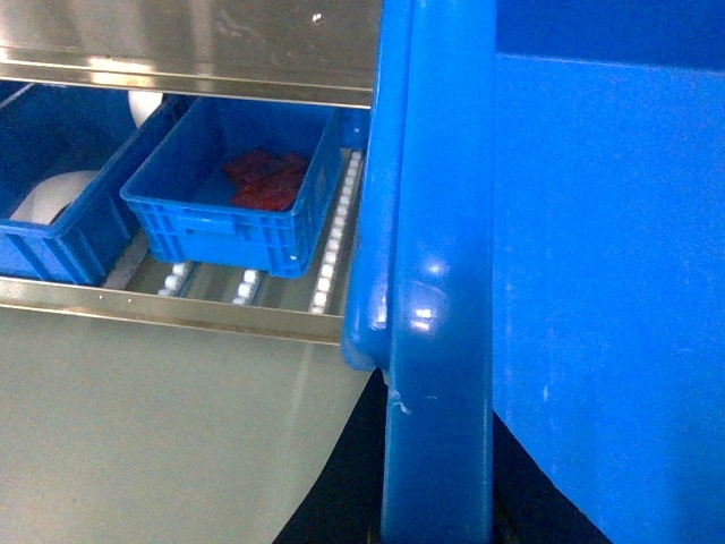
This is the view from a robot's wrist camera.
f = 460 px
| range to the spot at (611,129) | 10.0 inches. |
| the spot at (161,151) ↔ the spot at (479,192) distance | 35.7 inches. |
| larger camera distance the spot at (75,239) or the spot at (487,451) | The spot at (75,239). |
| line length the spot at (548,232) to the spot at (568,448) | 4.2 inches. |
